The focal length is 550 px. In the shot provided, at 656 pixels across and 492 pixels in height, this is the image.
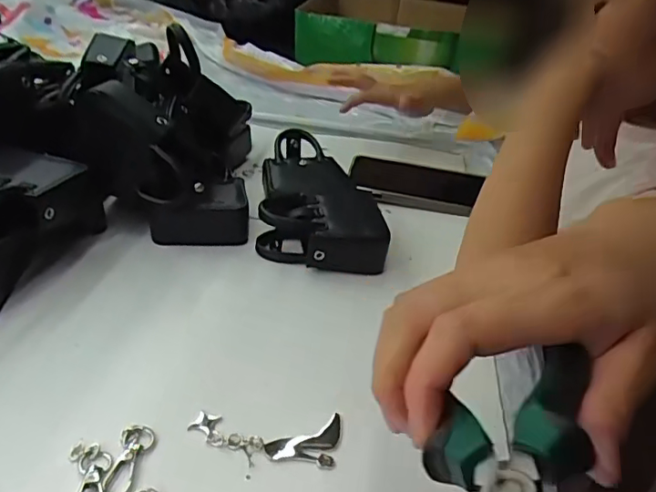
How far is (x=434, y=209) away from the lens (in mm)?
524

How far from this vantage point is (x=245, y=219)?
43.9 centimetres

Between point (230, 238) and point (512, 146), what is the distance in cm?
22.5

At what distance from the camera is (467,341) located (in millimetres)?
191

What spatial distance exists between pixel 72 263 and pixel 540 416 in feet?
1.170

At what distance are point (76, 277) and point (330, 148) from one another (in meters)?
0.317

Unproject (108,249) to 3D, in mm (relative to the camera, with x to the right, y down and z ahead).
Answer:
(-172, 2, 434)

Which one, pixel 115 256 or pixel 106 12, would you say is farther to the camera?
pixel 106 12

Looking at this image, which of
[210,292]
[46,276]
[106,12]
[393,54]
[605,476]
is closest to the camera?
[605,476]

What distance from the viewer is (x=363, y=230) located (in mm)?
419

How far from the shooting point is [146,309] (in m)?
0.429

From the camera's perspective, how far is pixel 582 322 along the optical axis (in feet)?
0.642

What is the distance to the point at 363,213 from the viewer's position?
44.7 centimetres

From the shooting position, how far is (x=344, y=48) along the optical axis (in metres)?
0.877

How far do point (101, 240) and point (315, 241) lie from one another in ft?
0.565

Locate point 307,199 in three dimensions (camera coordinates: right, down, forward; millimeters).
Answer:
(-17, -38, 451)

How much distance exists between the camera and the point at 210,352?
0.450 metres

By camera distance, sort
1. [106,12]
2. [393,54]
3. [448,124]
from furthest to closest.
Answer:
[106,12] → [393,54] → [448,124]

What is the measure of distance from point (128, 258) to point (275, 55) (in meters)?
0.418

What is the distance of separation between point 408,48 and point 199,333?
0.586 meters

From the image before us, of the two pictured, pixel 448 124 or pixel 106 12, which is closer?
pixel 448 124

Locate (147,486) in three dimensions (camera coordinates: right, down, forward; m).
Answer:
(-0.088, 0.117, 0.269)

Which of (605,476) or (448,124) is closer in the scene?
(605,476)
